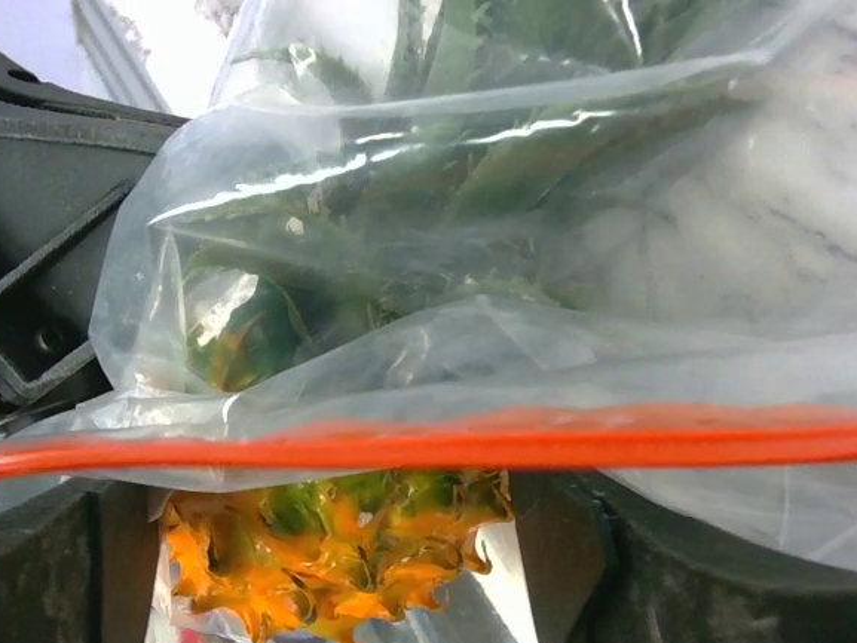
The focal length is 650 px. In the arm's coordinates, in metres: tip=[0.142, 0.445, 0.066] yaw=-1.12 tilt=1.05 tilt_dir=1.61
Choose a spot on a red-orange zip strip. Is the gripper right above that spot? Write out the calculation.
Red-orange zip strip: at (648, 434)
Going straight down, the gripper lands at: (517, 375)
Gap right in the image ~ 0.062 m
Gap up in the image ~ 0.034 m (measured in the arm's xy plane; from this camera angle, the point appears below the landing spot)
Image right, in the arm's axes = (cos(yaw), sin(yaw)) = (cos(-1.12), sin(-1.12)) = (0.436, -0.900)
Image up, in the arm's axes = (-sin(yaw), cos(yaw)) = (0.900, 0.436)
Move = gap right * image right + gap up * image up = 0.062 * (0.436, -0.900) + 0.034 * (0.900, 0.436) = (0.058, -0.041) m
Target = tip + move = (0.142, 0.445) + (0.058, -0.041) = (0.200, 0.404) m
Distance to move = sqrt(0.058**2 + (-0.041)**2) = 0.071 m
Lined up (within 0.02 m)? 0.071 >= 0.02, so no
